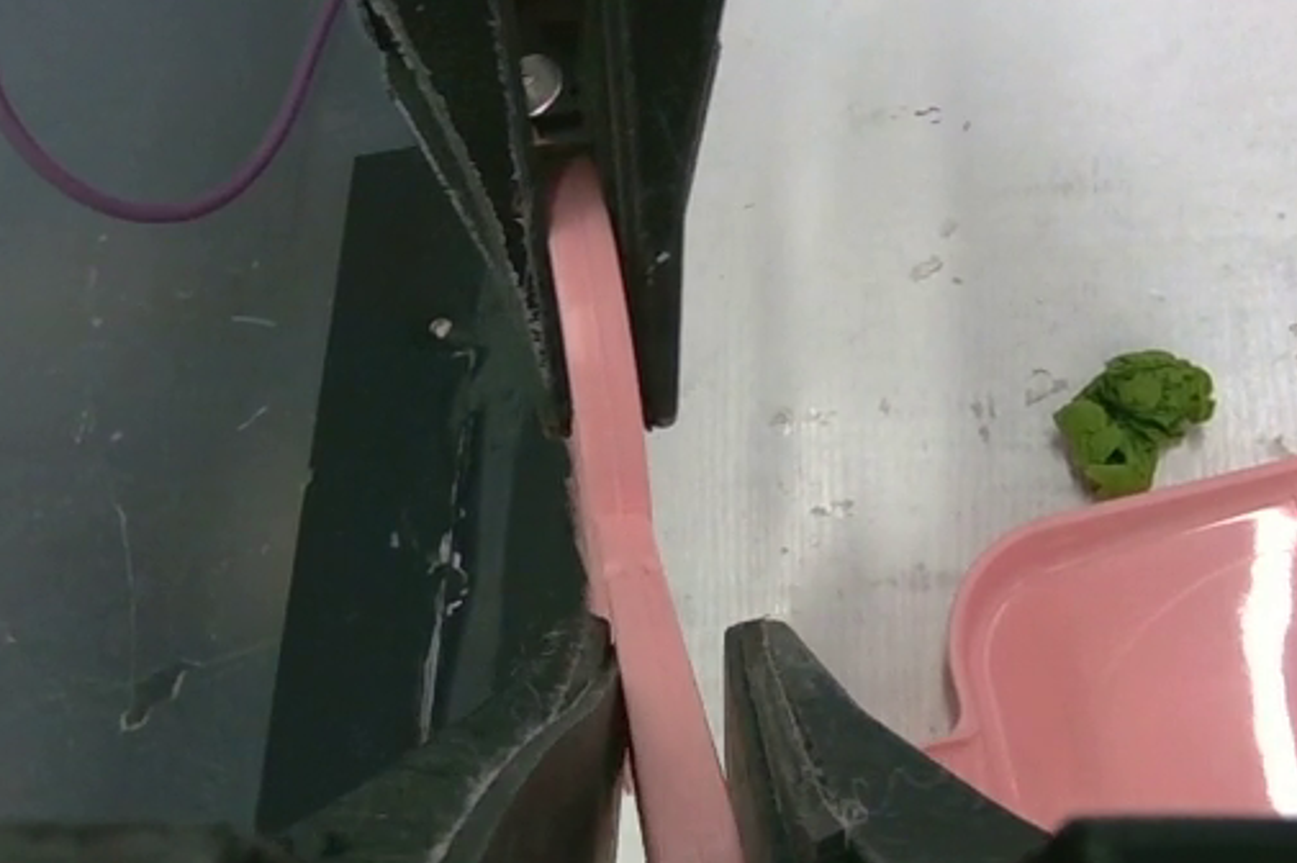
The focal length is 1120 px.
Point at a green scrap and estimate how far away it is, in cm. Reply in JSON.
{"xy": [1131, 414], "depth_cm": 33.9}
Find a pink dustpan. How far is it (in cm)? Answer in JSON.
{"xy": [1177, 633], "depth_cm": 33.0}
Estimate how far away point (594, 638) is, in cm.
13.1
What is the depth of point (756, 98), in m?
0.429
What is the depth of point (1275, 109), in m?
0.361
